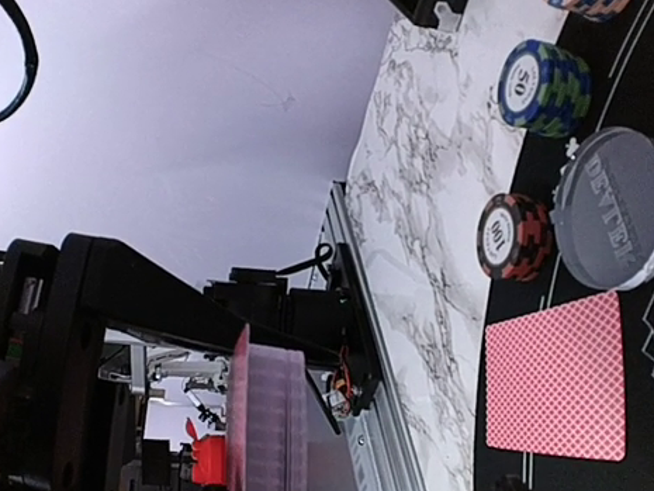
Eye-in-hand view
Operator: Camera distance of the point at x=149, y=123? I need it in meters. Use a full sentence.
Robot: Along the camera's viewing axis, the point at x=149, y=123 is 0.577 meters out.
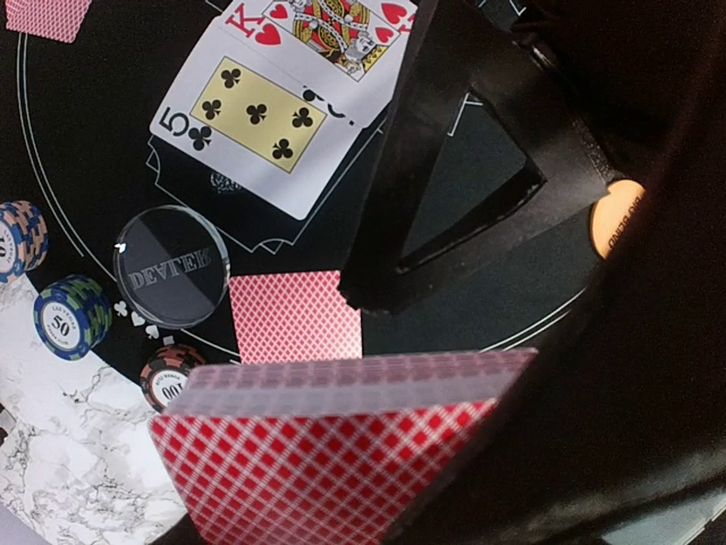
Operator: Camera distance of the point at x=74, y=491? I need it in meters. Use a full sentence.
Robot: Along the camera's viewing axis, the point at x=74, y=491 is 0.218 meters out.
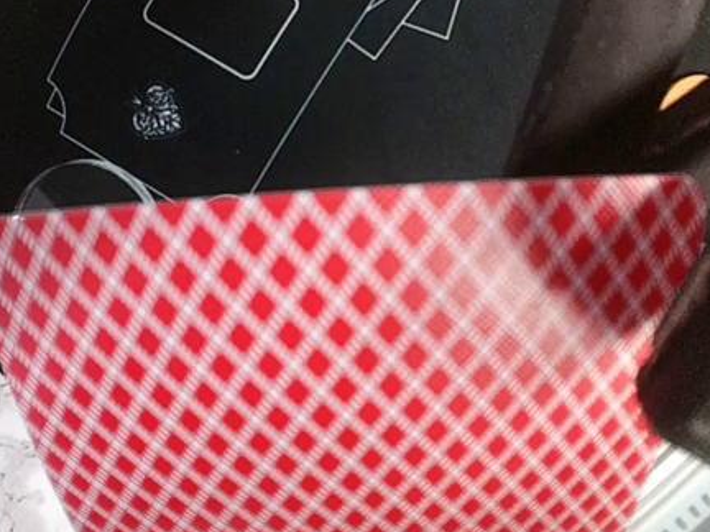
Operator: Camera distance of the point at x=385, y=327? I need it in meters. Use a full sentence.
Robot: Along the camera's viewing axis, the point at x=385, y=327 is 0.043 meters out.
